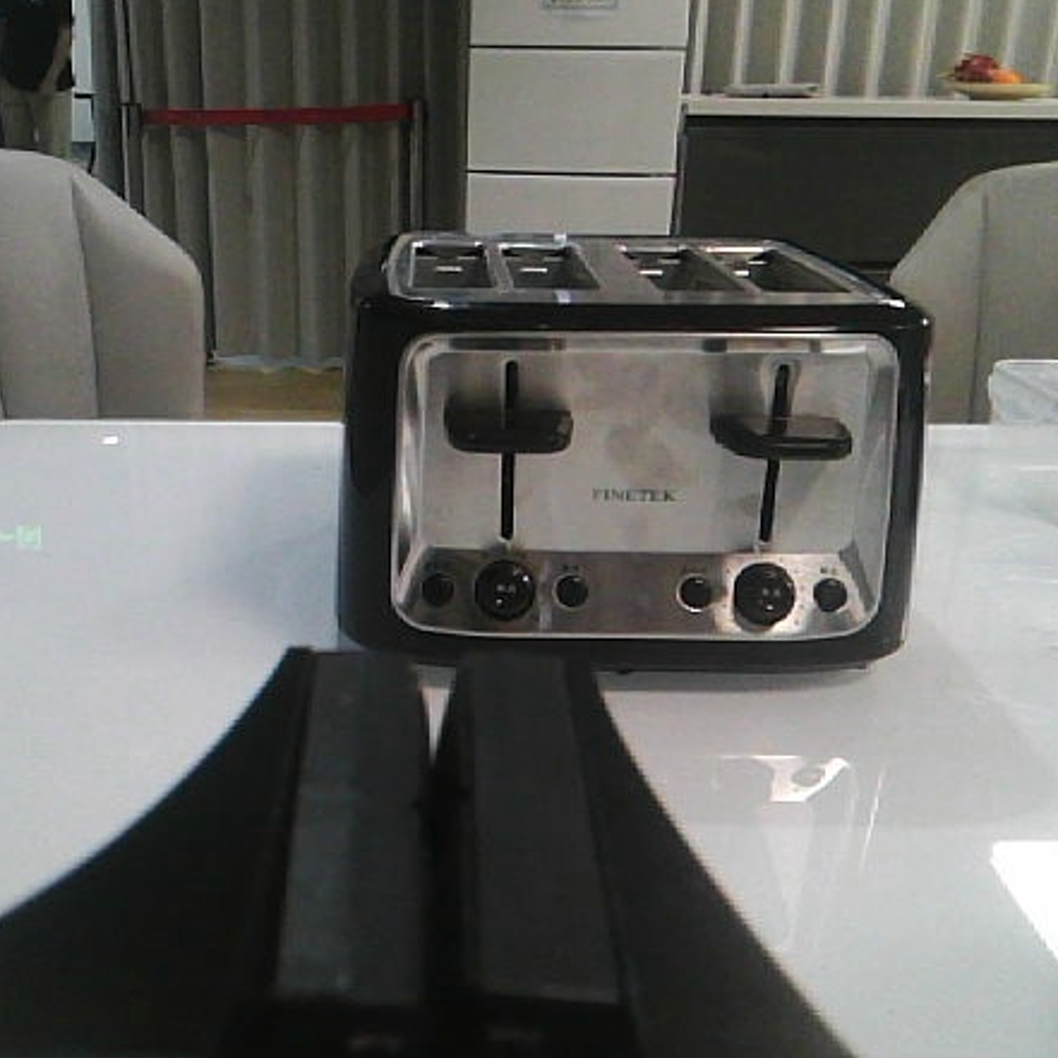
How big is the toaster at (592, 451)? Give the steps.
Physical span ≈ 24.5 cm
Edges: (346, 444), (919, 461)
Span in the image = √((919 − 346)² + (461 − 444)²) = 573 px
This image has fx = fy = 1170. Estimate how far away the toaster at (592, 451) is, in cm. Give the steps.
Depth = focal length × physical span / span in the image = 1170 × 24.5 / 573 = 50.0 cm
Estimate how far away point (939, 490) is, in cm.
78.2
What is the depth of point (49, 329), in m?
1.562
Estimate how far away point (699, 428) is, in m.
0.499
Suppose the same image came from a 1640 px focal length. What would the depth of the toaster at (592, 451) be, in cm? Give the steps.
Depth = focal length × physical span / span in the image = 1640 × 24.5 / 573 = 70.1 cm
